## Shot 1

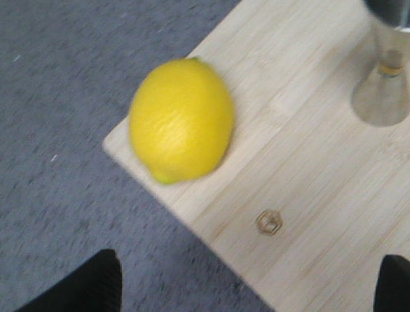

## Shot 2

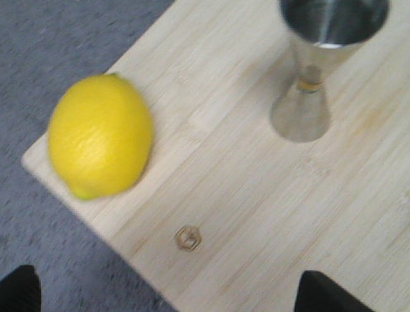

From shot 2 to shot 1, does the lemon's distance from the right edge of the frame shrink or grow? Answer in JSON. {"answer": "shrink"}
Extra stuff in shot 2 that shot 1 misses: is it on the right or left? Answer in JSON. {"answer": "right"}
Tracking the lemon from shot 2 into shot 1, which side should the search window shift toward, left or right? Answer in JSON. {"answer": "right"}
